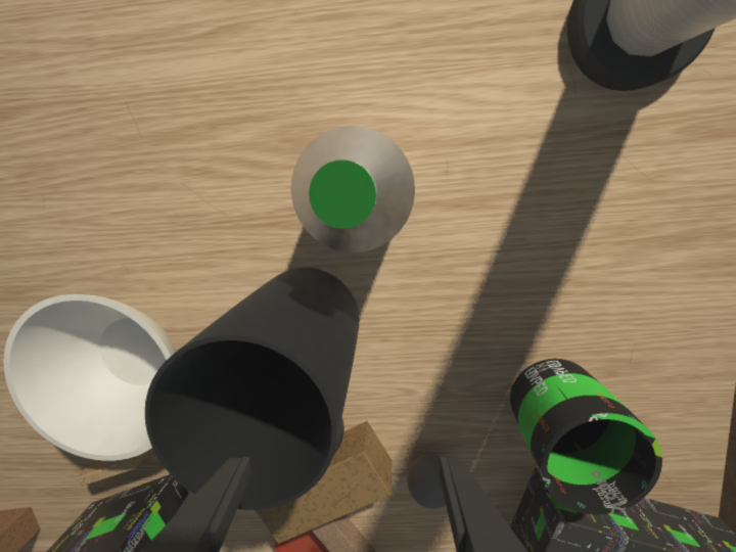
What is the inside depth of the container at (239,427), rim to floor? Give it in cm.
About 15.6 centimetres
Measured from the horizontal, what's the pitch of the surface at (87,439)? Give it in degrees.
About 65 degrees
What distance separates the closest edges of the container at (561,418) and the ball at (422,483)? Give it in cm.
About 6.6 centimetres
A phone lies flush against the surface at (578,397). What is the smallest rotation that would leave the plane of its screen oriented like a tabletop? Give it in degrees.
About 89 degrees
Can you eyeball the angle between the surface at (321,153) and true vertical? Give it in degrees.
About 36 degrees
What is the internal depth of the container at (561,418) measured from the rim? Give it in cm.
About 8.5 centimetres
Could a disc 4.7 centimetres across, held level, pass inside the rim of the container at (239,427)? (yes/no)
Yes
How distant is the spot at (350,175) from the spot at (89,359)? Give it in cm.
About 32.3 centimetres
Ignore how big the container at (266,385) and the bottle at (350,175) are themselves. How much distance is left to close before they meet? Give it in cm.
About 4.0 centimetres
